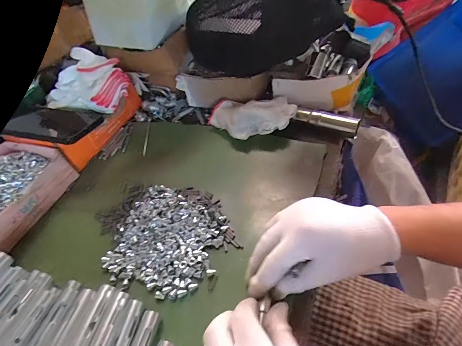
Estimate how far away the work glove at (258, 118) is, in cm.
44.7
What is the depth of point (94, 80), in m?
0.47
